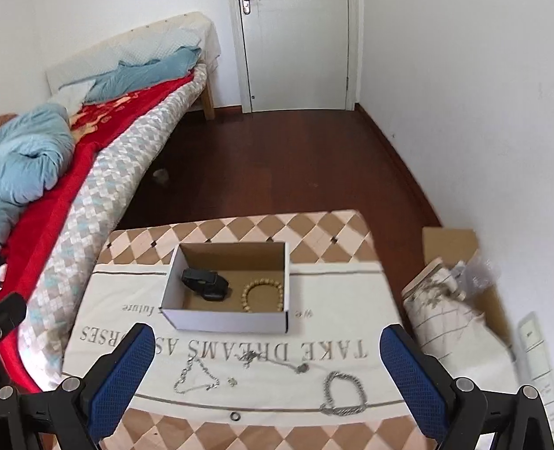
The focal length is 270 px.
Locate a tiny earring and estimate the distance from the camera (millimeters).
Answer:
(230,381), 329 millimeters

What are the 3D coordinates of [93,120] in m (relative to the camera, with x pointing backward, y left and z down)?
(-1.190, 1.012, -0.616)

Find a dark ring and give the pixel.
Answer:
(235, 416)

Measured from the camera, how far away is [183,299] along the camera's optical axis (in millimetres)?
420

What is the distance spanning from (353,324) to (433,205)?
3.238ft

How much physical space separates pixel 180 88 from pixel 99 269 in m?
1.221

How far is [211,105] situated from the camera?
6.695ft

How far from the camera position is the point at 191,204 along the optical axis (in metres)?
1.321

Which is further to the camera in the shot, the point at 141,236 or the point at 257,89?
the point at 257,89

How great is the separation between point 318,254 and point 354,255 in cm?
6.7

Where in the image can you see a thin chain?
(196, 376)

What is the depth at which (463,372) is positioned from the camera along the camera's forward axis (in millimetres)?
490

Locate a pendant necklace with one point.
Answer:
(303, 369)

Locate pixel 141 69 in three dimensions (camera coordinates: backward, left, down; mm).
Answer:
(-1532, 941, -1130)

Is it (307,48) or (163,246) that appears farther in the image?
(307,48)

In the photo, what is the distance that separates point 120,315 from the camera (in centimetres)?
40.5

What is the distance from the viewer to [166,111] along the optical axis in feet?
3.645

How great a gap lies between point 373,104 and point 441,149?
3.130 feet

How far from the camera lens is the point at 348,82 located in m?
1.967

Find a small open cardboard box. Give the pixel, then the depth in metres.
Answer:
(225, 321), 0.356 metres

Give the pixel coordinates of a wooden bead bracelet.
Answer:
(262,297)

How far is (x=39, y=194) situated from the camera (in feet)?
1.938

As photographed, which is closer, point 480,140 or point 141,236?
point 141,236
